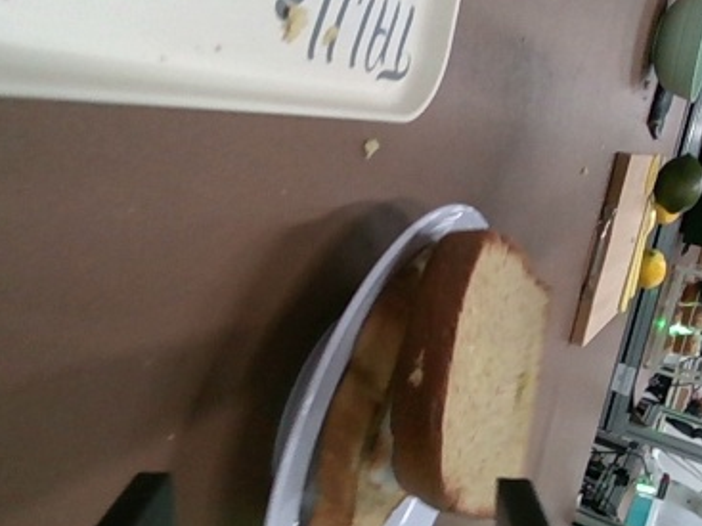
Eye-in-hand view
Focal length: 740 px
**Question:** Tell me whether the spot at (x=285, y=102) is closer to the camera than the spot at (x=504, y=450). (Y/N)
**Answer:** Y.

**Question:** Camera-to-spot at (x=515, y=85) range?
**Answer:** Roughly 45.8 cm.

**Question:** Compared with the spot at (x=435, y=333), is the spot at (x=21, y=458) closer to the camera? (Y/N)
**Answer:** Y.

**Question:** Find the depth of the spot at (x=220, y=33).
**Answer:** Roughly 21.1 cm.

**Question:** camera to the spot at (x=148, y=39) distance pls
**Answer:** Roughly 18.9 cm.

